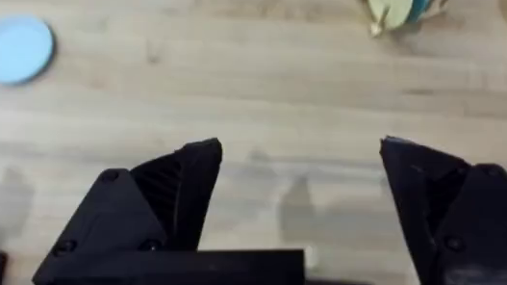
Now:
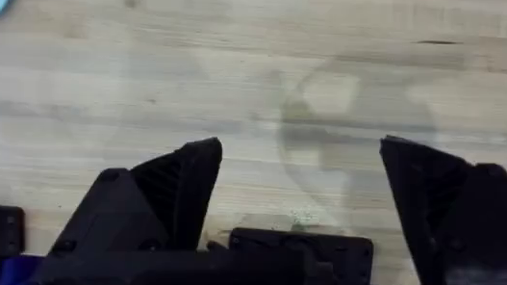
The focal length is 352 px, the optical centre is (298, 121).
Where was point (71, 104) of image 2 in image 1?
[84, 146]
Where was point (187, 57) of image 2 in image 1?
[197, 104]
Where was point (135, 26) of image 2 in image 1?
[154, 78]
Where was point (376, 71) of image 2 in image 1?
[367, 116]
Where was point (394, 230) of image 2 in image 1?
[396, 274]
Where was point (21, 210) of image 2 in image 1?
[5, 255]
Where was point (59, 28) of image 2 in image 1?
[87, 79]
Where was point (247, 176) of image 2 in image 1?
[246, 217]
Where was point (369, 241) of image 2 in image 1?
out of view
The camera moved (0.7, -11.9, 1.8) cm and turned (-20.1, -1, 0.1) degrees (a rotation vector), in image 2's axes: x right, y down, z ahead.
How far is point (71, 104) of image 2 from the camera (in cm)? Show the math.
Match in image 1: (84, 146)
Lens distortion: small
Without the rotation = (84, 146) rotated by (20.1, 1, -0.1) degrees = (84, 21)
Disparity in y = 21 − 104 = -83 px
Pixels from centre = 21 − 121 = -100 px
Depth = (focal length × move down − pixels from centre × move ahead) ÷ disparity = (352 × (-11.9) − (-100) × 1.8) ÷ (-83) = (-4188.8 − (-180)) ÷ (-83) = -4008.8 ÷ (-83) = 48.3 cm
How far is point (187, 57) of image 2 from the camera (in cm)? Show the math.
Match in image 1: (197, 104)
Lens distortion: small
Without the rotation = (197, 104) rotated by (20.1, 1, -0.1) degrees = (195, -27)
Disparity in y = -27 − 57 = -84 px
Pixels from centre = -27 − 121 = -148 px
Depth = (focal length × move down − pixels from centre × move ahead) ÷ disparity = (352 × (-11.9) − (-148) × 1.8) ÷ (-84) = (-4188.8 − (-266.4)) ÷ (-84) = -3922.4 ÷ (-84) = 46.7 cm
